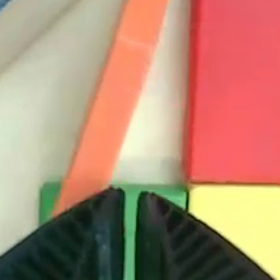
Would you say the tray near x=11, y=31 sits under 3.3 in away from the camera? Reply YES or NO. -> NO.
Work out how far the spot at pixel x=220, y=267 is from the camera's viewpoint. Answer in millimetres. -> Around 101 mm.
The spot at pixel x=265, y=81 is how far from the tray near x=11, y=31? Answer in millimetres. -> The distance is about 62 mm.
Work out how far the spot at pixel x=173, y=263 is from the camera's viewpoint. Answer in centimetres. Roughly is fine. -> Maybe 10 cm.
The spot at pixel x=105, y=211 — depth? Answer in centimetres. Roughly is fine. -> The spot at pixel x=105, y=211 sits about 12 cm away.
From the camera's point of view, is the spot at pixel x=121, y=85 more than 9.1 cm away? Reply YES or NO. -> YES.
